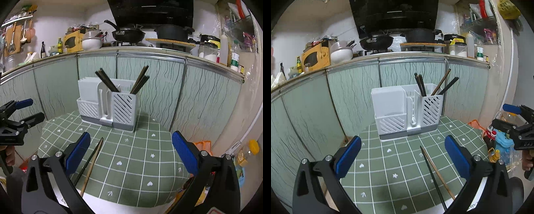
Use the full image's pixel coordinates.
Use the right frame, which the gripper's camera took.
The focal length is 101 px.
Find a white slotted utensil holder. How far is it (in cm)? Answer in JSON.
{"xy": [407, 113], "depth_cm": 34.2}
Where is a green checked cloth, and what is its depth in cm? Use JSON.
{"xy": [396, 166], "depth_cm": 27.2}
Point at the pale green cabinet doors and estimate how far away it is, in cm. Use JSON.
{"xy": [350, 92], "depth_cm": 68.8}
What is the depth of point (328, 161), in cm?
5.8
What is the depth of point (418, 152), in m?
0.316
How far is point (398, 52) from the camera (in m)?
0.608
